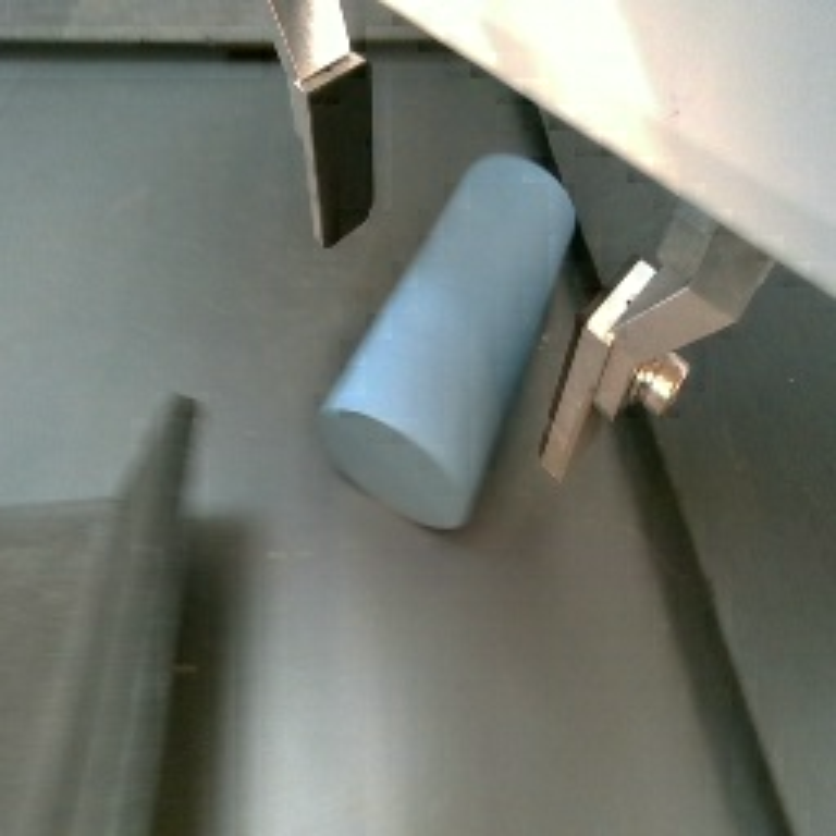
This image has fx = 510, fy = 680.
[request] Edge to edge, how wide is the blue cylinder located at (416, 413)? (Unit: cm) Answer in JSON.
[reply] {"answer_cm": 4.2}
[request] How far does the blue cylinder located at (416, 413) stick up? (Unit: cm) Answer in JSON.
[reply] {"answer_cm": 2.9}
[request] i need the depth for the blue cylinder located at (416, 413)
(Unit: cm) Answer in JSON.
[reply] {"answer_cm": 12.3}
